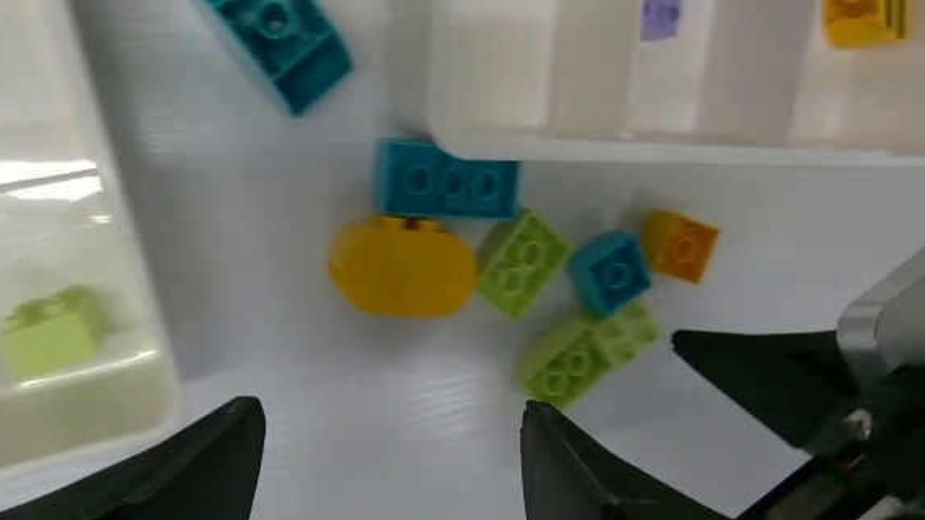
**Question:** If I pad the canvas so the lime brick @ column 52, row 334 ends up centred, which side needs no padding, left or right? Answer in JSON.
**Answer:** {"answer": "right"}

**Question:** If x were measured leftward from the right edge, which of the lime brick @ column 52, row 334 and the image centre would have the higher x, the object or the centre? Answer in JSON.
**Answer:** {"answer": "the object"}

